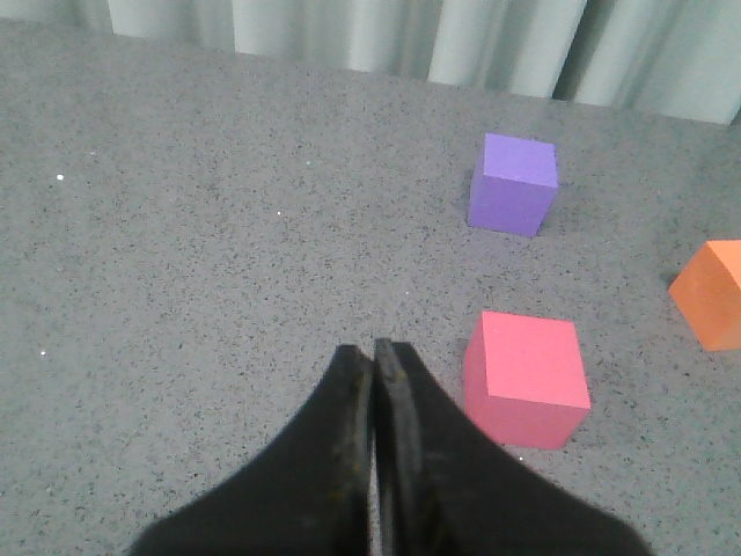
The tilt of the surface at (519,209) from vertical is 0 deg.
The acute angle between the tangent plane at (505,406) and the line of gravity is 2 deg.
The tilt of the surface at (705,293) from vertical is 0 deg.
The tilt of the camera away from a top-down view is 40 deg.
